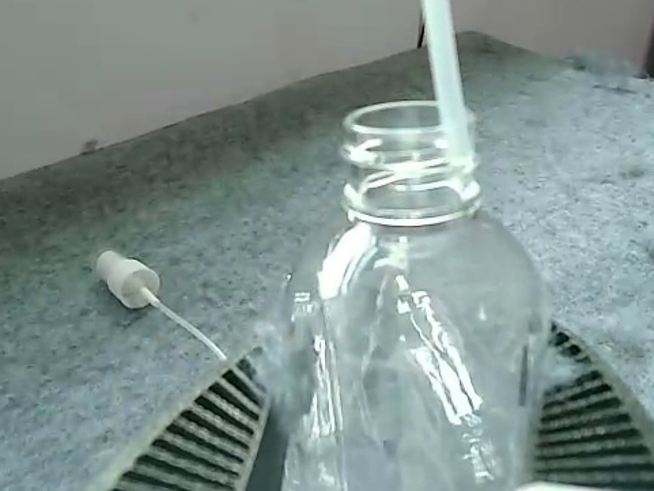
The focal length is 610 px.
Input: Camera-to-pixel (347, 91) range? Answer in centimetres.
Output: ~58.0 cm
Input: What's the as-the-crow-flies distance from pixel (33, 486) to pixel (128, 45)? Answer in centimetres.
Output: ~34.2 cm
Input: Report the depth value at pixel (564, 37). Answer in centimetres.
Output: ~88.6 cm
